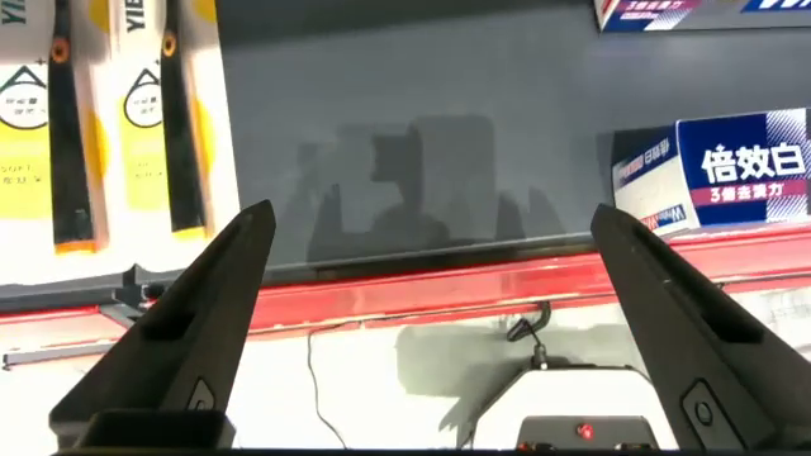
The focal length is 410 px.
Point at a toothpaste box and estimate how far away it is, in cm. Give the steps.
Position in the image: (707, 172)
Opposite edges: (708, 117), (719, 227)
Size in the image = √((719 - 708)² + (227 - 117)²) = 111 px
Real size ≈ 4.5 cm
Depth = focal length · real size / size in the image = 410 · 4.5 / 111 = 16.6 cm
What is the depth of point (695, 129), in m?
0.166
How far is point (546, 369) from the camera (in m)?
0.833
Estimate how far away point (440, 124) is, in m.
0.230
